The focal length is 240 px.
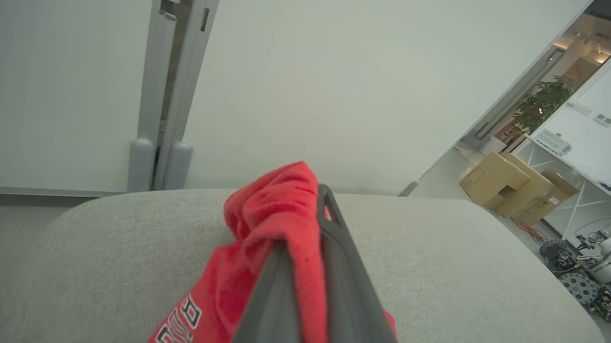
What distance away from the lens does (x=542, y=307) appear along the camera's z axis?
1.472 feet

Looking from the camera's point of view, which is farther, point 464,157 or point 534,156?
point 464,157

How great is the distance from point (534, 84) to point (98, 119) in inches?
188.61

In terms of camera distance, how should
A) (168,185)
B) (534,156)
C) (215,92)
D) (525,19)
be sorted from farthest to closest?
(534,156) > (525,19) > (168,185) > (215,92)

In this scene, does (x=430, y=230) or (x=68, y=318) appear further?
(x=430, y=230)

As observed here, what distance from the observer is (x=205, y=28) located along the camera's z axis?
38.4cm

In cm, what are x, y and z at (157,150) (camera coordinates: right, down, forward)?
(-31.2, -4.4, 49.4)

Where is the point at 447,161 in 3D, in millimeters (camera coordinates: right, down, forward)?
(1660, -112, 2698)

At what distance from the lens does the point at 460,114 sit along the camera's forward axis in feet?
2.719

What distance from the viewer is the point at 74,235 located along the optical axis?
0.205 meters

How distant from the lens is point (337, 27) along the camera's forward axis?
1.511 feet

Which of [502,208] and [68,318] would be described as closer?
[68,318]

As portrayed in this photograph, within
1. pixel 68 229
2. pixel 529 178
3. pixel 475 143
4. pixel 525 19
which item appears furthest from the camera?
pixel 475 143

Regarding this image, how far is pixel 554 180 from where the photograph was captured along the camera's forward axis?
208.7 centimetres

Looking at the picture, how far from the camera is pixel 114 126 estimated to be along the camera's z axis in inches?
16.73

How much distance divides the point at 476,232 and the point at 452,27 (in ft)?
1.692

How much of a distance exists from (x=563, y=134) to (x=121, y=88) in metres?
3.818

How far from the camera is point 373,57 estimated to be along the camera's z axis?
21.21 inches

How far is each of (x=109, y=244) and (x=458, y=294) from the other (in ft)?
1.480

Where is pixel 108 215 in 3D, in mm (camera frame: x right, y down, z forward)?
(-196, 45, 228)

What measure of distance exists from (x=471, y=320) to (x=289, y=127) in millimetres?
499

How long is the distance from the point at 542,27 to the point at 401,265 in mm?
893

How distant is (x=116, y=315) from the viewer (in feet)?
0.545
